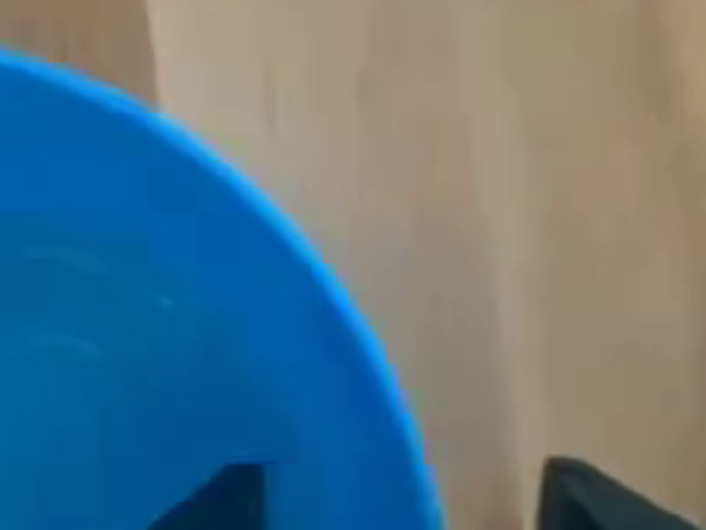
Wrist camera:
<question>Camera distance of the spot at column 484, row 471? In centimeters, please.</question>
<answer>14.8 centimeters.</answer>
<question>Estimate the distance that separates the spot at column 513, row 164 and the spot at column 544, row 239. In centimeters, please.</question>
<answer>1.2 centimeters.</answer>
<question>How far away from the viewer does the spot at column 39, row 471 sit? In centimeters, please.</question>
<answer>13.5 centimeters.</answer>
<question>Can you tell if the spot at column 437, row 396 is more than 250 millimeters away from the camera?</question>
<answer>No.</answer>
